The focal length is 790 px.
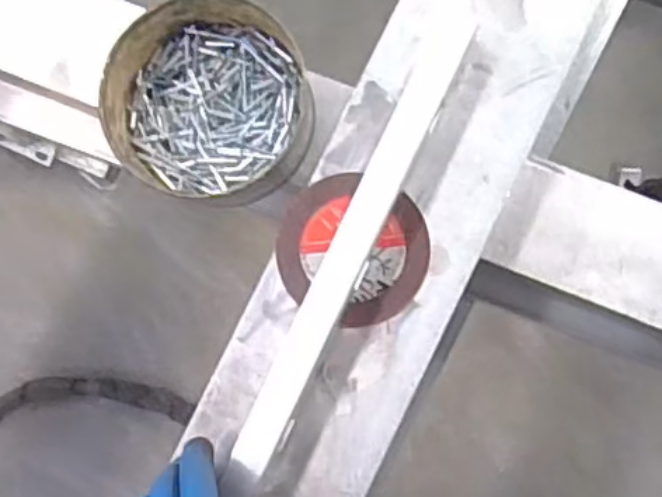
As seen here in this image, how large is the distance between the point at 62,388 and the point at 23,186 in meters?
0.36

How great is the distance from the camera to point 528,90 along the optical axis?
638 millimetres

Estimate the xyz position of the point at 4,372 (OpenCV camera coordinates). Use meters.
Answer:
(-0.561, 0.214, 1.366)

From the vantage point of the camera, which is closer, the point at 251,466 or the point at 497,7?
the point at 251,466

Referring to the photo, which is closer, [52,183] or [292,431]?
[292,431]

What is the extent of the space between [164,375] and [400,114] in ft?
2.82

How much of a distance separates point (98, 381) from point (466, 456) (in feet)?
2.03

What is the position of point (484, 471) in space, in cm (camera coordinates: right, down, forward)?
(24.9, 36.0, 126.6)

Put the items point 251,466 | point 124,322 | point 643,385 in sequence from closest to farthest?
1. point 251,466
2. point 643,385
3. point 124,322

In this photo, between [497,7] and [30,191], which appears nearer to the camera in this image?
[497,7]

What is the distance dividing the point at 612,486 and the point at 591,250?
2.356ft

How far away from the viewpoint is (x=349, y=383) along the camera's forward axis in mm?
620

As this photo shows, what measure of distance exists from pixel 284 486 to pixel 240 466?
0.172ft

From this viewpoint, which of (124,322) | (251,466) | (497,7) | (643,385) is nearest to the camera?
(251,466)

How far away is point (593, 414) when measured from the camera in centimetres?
125.1

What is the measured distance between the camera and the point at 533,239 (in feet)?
2.19

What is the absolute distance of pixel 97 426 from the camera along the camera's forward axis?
1323 mm

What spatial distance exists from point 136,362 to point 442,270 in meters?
0.84

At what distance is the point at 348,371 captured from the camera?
2.043 ft

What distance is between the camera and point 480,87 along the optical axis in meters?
0.64

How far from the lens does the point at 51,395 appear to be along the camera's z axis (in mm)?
1305

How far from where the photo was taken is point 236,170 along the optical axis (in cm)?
67.7

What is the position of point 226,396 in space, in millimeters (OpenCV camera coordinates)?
(-83, 118, 628)
